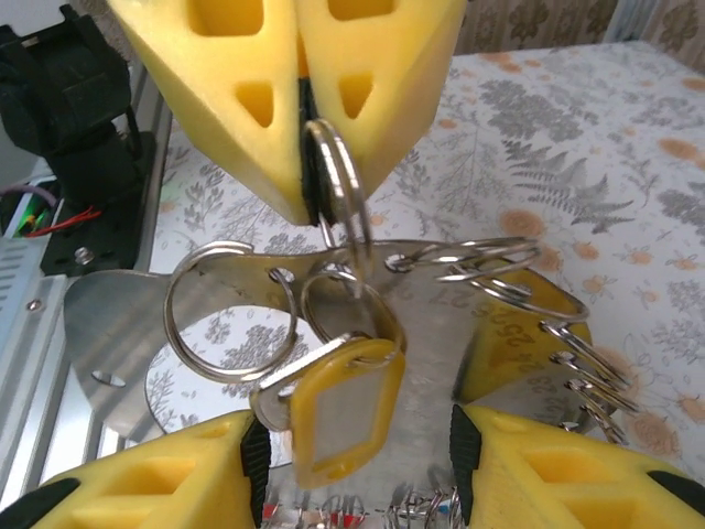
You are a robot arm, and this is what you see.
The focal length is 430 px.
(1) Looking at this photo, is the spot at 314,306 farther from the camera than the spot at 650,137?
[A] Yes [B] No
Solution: [B] No
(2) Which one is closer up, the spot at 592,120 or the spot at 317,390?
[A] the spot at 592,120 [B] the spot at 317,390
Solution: [B] the spot at 317,390
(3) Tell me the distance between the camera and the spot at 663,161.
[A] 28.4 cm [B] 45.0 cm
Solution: [B] 45.0 cm
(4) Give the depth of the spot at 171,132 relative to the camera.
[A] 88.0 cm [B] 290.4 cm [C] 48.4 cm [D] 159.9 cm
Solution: [C] 48.4 cm
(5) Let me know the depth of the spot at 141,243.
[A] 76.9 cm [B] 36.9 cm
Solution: [B] 36.9 cm
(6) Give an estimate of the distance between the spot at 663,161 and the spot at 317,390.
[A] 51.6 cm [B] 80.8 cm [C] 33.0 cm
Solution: [A] 51.6 cm
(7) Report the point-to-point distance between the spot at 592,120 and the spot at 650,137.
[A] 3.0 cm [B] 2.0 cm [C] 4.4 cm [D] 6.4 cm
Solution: [D] 6.4 cm
